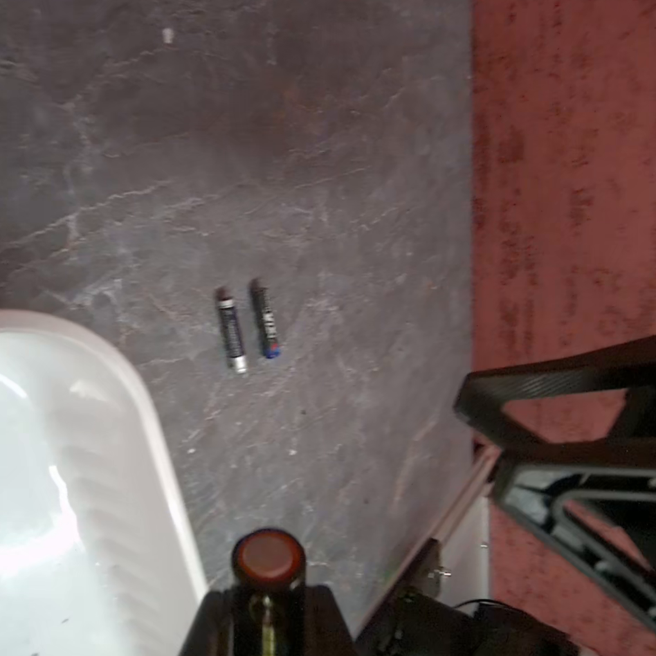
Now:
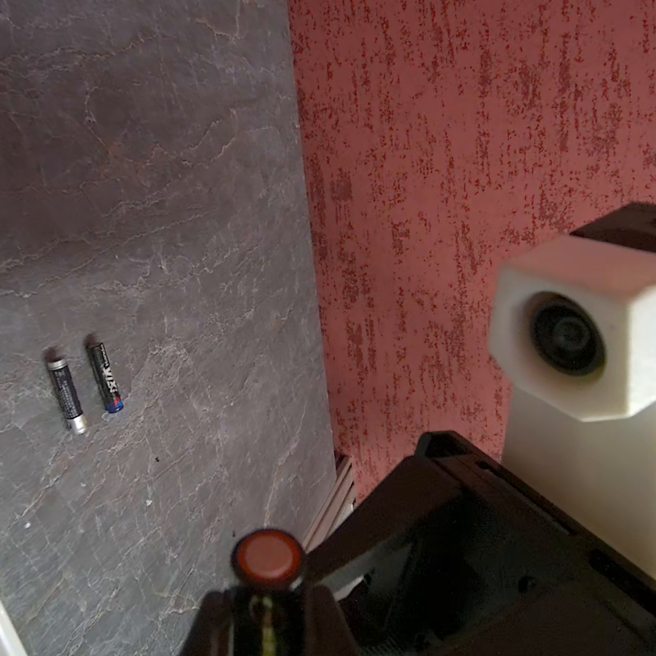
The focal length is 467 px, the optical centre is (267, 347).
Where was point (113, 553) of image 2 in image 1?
[258, 493]
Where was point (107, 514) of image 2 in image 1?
[256, 455]
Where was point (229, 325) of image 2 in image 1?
[380, 287]
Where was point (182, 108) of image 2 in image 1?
[355, 54]
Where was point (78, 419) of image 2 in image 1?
[240, 359]
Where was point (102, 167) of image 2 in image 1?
[277, 112]
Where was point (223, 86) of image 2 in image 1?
[397, 31]
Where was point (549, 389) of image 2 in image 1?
moved
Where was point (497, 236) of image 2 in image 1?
out of view
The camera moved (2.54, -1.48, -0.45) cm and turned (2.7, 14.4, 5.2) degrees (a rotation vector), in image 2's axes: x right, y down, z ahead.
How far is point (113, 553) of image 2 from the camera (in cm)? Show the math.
In image 1: (258, 493)
Lens distortion: small, but non-square pixels can throw off triangulation
Depth by eye: about 29.9 cm
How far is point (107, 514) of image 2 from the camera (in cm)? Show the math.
In image 1: (256, 455)
Lens distortion: small, but non-square pixels can throw off triangulation
Depth by eye: about 29.5 cm
